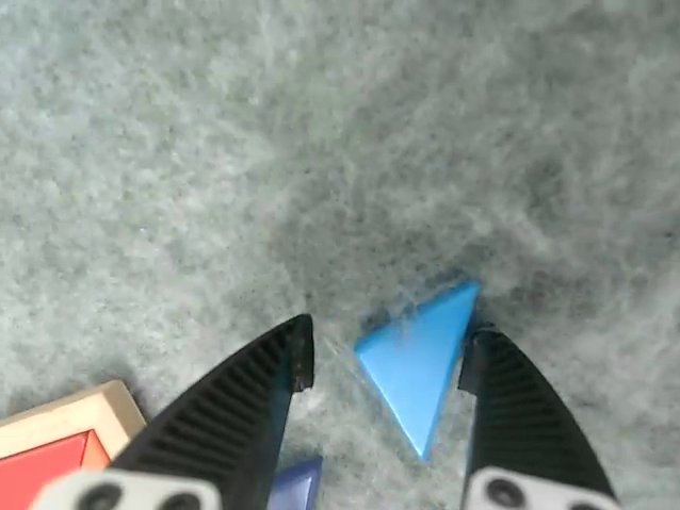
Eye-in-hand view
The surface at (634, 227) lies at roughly 0.106 meters from the camera.
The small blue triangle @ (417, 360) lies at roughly 0.121 meters from the camera.
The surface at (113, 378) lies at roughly 0.148 meters from the camera.
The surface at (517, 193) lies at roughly 0.109 meters from the camera.
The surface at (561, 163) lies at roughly 0.105 meters from the camera.
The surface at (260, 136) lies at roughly 0.119 meters from the camera.
